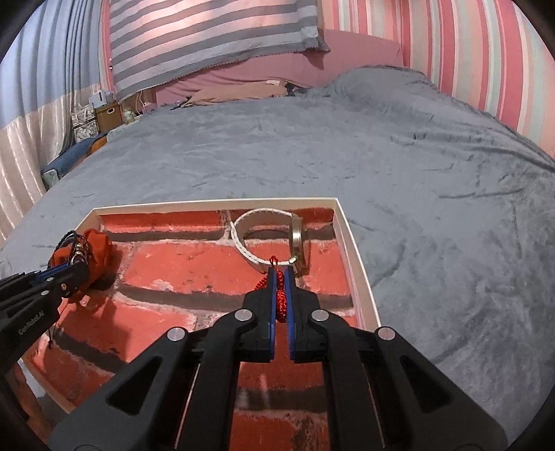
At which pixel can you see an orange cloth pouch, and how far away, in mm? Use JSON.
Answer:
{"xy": [101, 246], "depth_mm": 169}

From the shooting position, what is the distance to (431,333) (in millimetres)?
121

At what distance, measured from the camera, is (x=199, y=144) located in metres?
0.479

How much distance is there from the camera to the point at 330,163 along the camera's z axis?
0.361m

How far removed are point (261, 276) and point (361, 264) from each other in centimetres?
8.5

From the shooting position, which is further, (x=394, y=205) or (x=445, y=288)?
(x=394, y=205)

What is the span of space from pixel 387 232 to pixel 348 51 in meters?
1.604

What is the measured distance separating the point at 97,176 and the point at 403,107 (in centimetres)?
91.1

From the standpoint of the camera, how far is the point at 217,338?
59mm

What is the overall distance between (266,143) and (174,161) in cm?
20.5

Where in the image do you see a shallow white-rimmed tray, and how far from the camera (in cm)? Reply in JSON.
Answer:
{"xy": [350, 243], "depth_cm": 17.2}

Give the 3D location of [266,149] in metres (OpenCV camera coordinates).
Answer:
(-0.023, -0.145, 0.419)

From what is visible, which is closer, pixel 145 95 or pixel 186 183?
pixel 186 183

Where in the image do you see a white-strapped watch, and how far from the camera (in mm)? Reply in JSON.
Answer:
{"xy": [271, 239], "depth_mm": 218}

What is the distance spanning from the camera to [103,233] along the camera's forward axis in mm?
182

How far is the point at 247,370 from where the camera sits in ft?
0.391

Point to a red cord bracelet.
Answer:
(281,298)

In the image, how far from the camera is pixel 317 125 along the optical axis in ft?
1.862

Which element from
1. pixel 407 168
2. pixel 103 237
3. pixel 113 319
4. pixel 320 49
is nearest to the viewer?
pixel 113 319

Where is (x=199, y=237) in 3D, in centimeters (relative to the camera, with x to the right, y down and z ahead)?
(-8.5, 1.9, 22.3)

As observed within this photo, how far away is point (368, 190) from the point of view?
28.9cm
